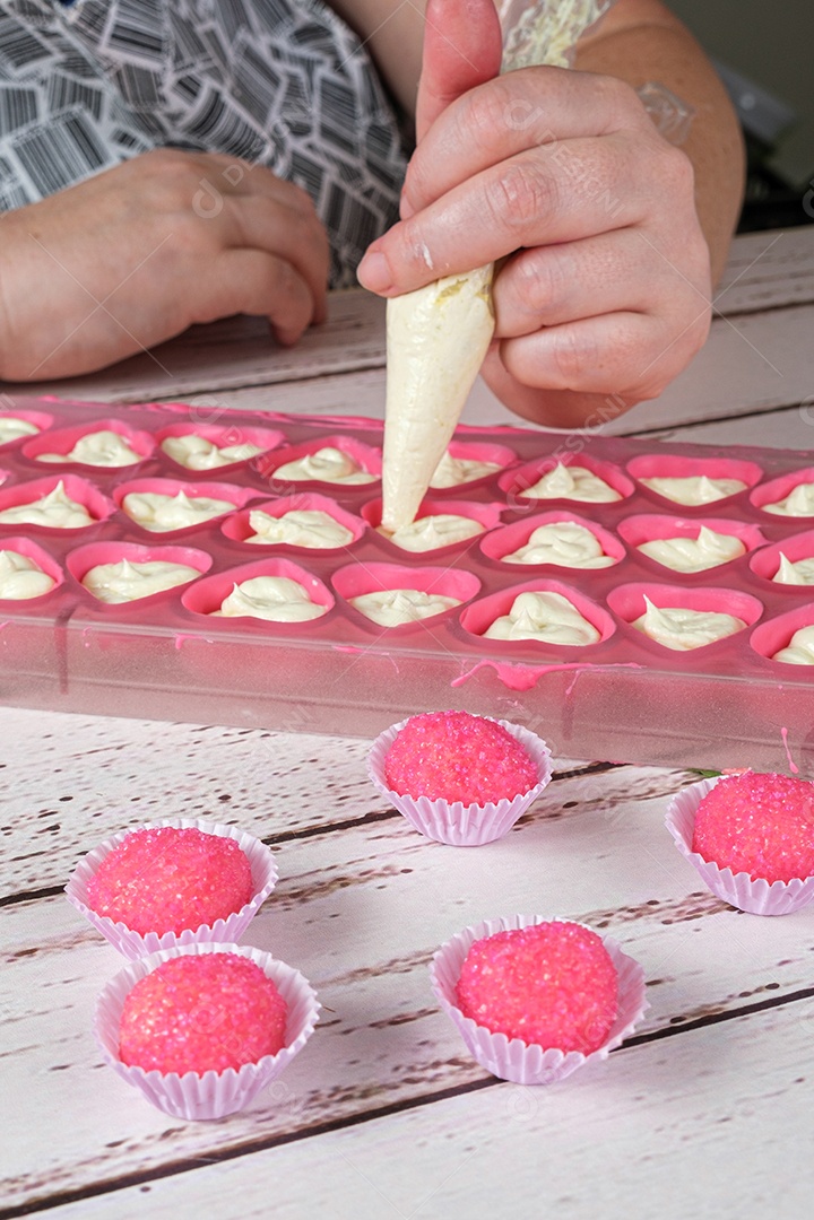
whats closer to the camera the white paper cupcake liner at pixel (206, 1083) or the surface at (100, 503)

The white paper cupcake liner at pixel (206, 1083), I think.

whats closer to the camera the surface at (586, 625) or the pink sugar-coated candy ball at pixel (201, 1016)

The pink sugar-coated candy ball at pixel (201, 1016), I think.

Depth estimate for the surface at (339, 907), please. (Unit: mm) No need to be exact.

I'd estimate 446 mm.

